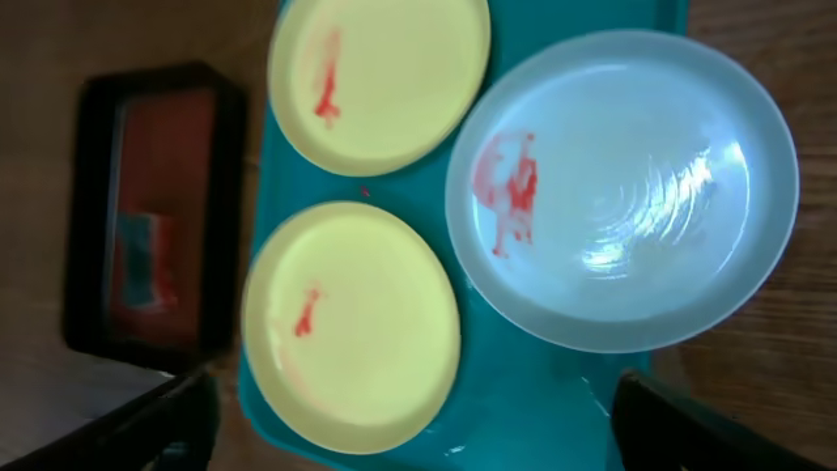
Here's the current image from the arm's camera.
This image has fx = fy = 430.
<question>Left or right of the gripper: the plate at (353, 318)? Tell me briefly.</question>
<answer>The plate at (353, 318) lies to the gripper's left.</answer>
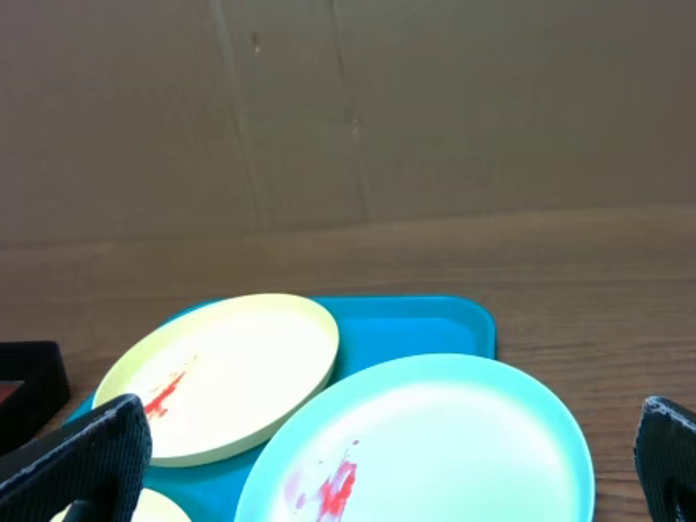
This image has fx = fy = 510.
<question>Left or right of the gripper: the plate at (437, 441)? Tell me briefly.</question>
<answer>The plate at (437, 441) lies to the gripper's right.</answer>
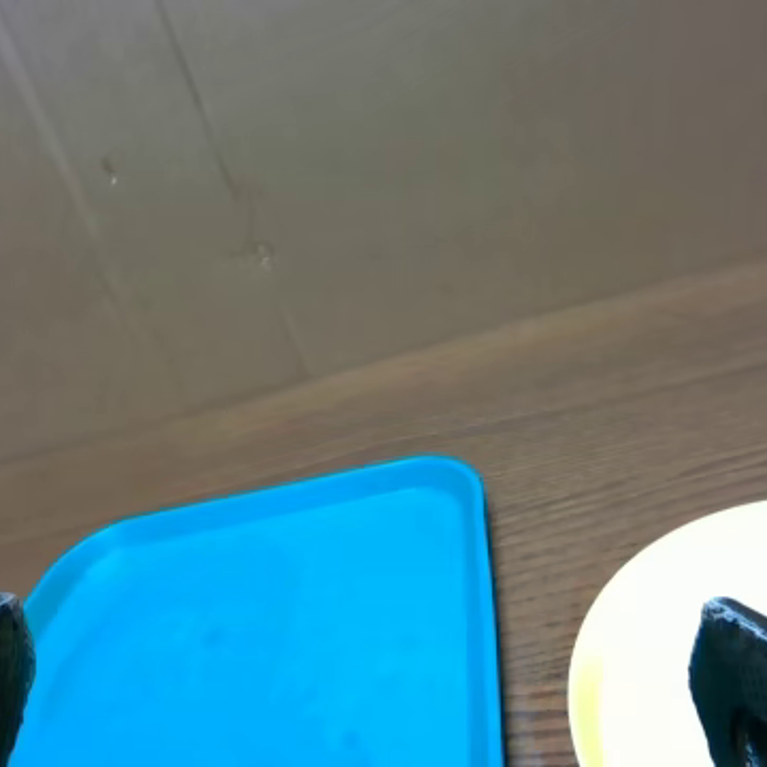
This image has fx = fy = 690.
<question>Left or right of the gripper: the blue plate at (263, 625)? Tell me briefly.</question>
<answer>The blue plate at (263, 625) lies to the gripper's left.</answer>
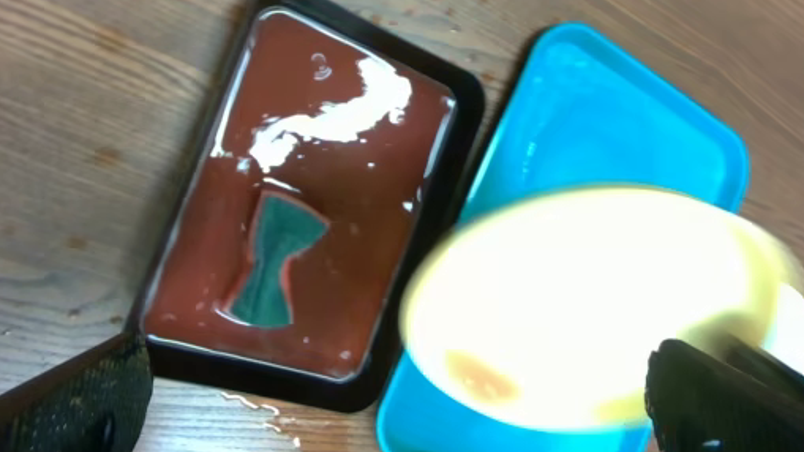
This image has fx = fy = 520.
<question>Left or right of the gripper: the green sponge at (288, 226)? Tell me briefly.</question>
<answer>The green sponge at (288, 226) lies to the gripper's left.</answer>
